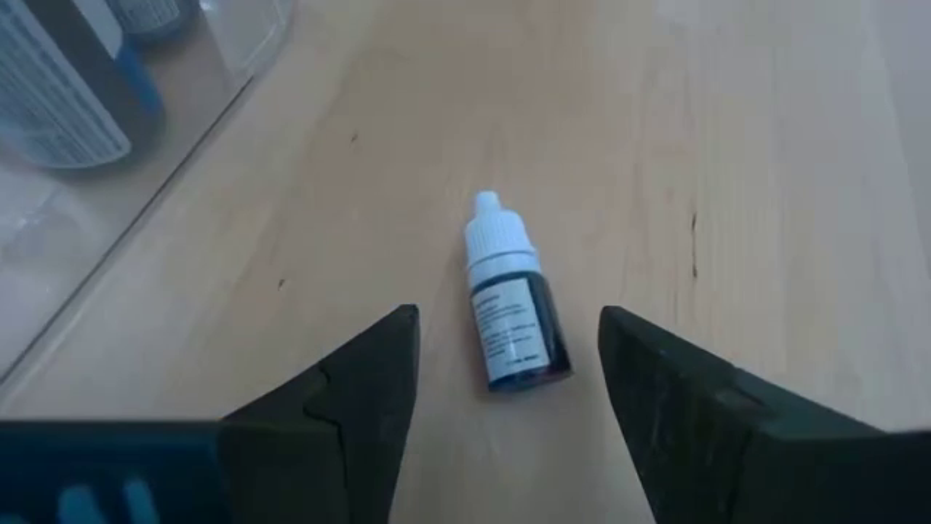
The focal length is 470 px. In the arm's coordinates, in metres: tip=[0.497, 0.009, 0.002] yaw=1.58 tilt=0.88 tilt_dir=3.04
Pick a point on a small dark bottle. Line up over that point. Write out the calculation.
Small dark bottle: pixel (514, 316)
Going straight down, the gripper lands at: (511, 341)
Error right in the image ~ -0.002 m
Error up in the image ~ 0.002 m
Image right, in the arm's axes = (cos(yaw), sin(yaw)) = (cos(1.58), sin(1.58)) = (-0.009, 1.000)
Image up, in the arm's axes = (-sin(yaw), cos(yaw)) = (-1.000, -0.009)
Move = error right * image right + error up * image up = -0.002 * (-0.009, 1.000) + 0.002 * (-1.000, -0.009) = (-0.002, -0.002) m
Goal = tip + move = (0.497, 0.009) + (-0.002, -0.002) = (0.495, 0.007) m
Distance to move = sqrt((-0.002)**2 + (-0.002)**2) = 0.003 m
Lined up already (within 0.02 m)? 0.003 < 0.02, so yes
